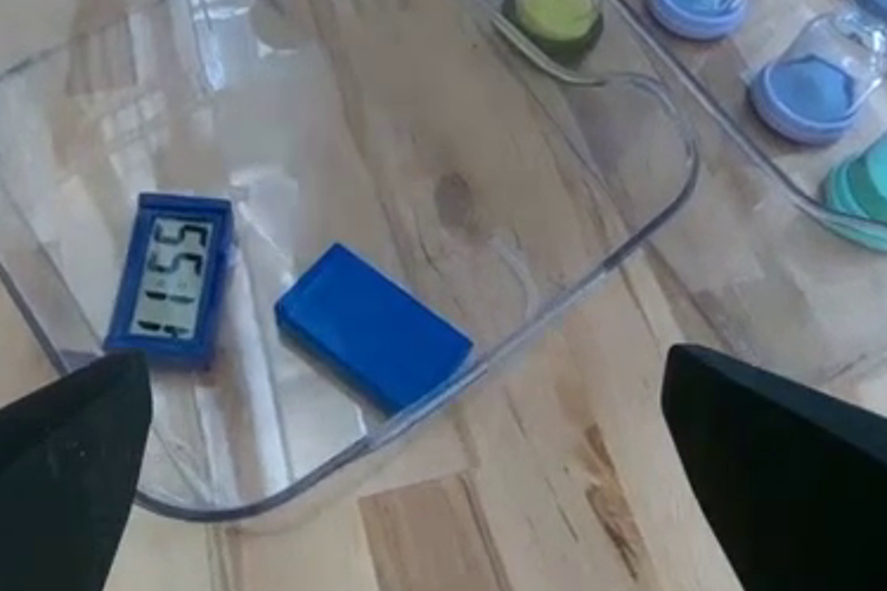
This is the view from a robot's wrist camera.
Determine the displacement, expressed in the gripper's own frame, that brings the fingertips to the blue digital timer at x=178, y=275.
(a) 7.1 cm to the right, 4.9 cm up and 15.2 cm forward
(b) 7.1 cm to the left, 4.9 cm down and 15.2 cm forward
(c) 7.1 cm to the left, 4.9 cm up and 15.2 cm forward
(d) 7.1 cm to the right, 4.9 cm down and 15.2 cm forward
(b) 7.1 cm to the left, 4.9 cm down and 15.2 cm forward
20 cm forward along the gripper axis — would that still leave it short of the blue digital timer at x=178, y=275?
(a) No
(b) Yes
(a) No
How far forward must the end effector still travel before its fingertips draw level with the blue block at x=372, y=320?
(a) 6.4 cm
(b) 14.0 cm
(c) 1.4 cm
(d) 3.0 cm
(b) 14.0 cm
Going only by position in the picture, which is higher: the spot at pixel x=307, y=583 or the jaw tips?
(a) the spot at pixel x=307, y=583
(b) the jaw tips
(b) the jaw tips
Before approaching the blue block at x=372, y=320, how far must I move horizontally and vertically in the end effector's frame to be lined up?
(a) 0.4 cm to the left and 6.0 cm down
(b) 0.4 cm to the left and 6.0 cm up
(a) 0.4 cm to the left and 6.0 cm down
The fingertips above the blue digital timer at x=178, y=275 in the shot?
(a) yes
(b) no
(b) no
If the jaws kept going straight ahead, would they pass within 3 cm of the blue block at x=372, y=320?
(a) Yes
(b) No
(b) No
